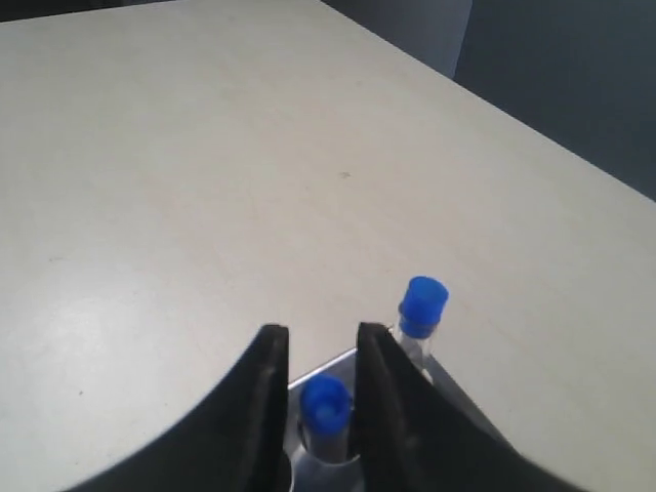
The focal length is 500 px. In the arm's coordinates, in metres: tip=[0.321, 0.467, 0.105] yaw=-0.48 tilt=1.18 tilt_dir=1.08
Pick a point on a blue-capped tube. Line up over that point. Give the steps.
Blue-capped tube: pixel (326, 400)
Where the gripper would land: (324, 363)
Offset right in the picture ~ 0.001 m
Offset up in the picture ~ -0.008 m
Picture right, in the arm's axes = (cos(yaw), sin(yaw)) = (cos(-0.48), sin(-0.48)) = (0.887, -0.462)
Picture up, in the arm's axes = (-sin(yaw), cos(yaw)) = (0.462, 0.887)
Move = offset right * picture right + offset up * picture up = 0.001 * (0.887, -0.462) + (-0.008) * (0.462, 0.887) = (-0.003, -0.008) m
Target = tip + move = (0.321, 0.467) + (-0.003, -0.008) = (0.318, 0.459) m
Distance to move = sqrt((-0.003)**2 + (-0.008)**2) = 0.009 m
Lined up before moving (within 0.02 m)? 0.009 < 0.02, so yes
